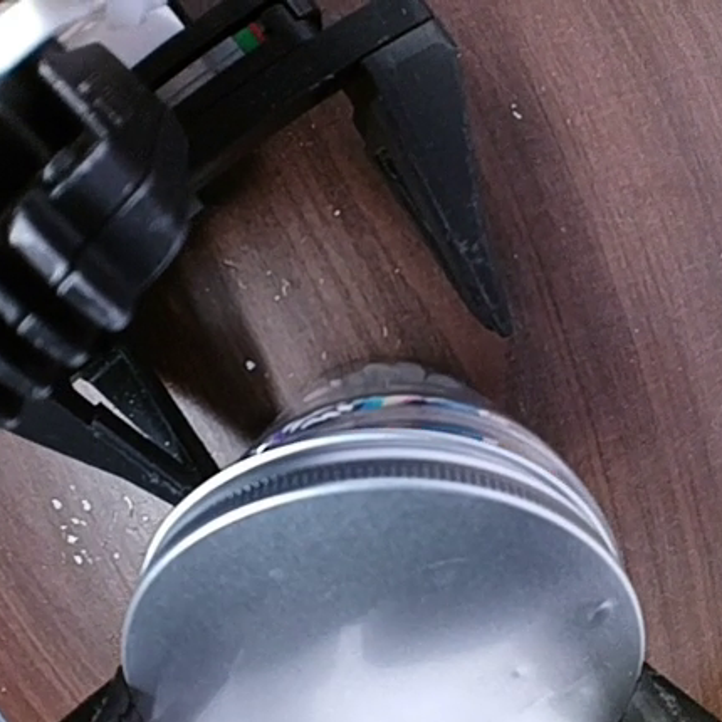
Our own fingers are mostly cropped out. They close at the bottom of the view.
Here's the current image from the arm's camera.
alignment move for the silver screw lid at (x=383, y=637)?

Left by 0.1 centimeters / up by 2.7 centimeters

